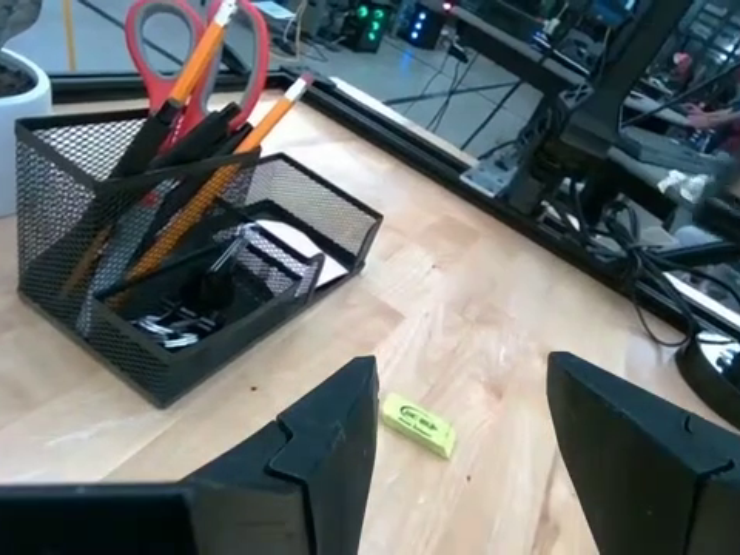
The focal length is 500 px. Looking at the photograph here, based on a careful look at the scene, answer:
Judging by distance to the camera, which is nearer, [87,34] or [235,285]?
[235,285]

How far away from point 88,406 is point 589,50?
1.232 metres

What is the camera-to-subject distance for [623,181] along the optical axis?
95.4 centimetres

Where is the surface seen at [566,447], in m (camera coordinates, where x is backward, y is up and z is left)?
(-0.091, -0.032, -0.037)

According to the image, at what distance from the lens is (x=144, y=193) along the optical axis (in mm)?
241

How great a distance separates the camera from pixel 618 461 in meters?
0.072

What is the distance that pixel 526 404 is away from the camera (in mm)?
358

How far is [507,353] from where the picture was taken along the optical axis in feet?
1.320

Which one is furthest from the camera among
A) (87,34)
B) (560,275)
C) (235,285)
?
(87,34)

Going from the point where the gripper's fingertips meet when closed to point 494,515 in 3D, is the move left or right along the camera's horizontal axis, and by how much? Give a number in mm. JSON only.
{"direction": "right", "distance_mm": 50}

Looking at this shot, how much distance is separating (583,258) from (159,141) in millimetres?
508

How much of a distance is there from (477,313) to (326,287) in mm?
139

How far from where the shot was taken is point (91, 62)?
8.560 feet

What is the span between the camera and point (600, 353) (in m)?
0.457

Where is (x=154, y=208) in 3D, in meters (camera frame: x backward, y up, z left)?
(-0.255, 0.034, 0.105)

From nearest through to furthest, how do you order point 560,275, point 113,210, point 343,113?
point 113,210 → point 560,275 → point 343,113

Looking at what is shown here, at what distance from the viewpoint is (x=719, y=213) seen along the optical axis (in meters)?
0.220

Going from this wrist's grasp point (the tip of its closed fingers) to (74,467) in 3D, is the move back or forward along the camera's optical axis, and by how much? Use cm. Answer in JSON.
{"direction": "forward", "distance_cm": 11.4}

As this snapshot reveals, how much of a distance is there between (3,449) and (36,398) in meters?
0.027

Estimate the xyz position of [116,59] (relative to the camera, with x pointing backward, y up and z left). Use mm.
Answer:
(-2762, 1157, 1337)

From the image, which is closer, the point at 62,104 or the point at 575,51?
the point at 62,104

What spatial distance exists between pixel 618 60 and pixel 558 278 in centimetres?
23.8

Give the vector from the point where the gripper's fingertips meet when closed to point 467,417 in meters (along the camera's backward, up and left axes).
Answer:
(-0.220, -0.073, -0.046)

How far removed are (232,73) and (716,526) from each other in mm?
668

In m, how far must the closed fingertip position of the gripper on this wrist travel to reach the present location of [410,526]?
0.180

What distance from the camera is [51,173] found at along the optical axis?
225mm

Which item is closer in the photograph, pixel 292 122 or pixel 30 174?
pixel 30 174
